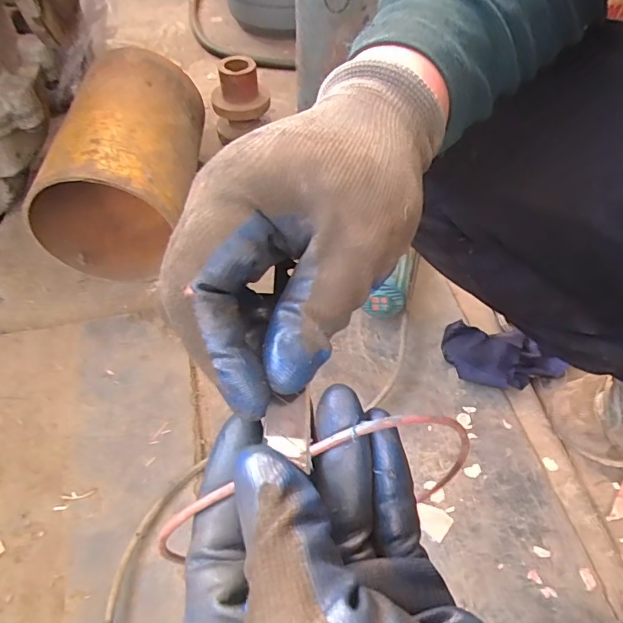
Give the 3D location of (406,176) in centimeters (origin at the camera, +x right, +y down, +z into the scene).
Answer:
(4.0, -5.7, 18.6)

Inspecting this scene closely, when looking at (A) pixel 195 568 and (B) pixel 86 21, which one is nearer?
(A) pixel 195 568

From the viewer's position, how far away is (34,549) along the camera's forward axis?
1.654ft

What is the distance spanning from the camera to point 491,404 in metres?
0.594

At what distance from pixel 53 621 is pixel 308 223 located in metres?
0.535

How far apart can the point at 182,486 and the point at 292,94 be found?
101.8 centimetres

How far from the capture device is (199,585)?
0.152 m

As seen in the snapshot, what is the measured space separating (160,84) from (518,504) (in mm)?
798

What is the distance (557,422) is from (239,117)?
76.4 cm

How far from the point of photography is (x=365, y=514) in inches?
6.68

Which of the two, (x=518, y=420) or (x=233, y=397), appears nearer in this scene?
(x=233, y=397)

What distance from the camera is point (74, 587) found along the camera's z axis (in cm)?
48.2

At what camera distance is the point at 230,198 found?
0.160 m

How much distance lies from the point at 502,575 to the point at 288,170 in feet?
1.682

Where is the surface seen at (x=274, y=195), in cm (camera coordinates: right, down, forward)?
(-1.4, -4.2, 16.4)

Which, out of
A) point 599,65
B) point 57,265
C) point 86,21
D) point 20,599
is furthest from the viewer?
point 86,21

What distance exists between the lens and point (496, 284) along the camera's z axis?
1.279ft

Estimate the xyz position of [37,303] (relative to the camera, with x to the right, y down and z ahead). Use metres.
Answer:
(-0.439, -0.013, 0.715)

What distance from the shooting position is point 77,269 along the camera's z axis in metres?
0.729

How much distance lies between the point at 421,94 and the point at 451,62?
33 millimetres

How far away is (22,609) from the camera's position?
1.553 feet

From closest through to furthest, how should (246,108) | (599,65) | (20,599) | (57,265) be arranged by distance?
1. (599,65)
2. (20,599)
3. (57,265)
4. (246,108)

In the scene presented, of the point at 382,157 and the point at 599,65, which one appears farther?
the point at 599,65
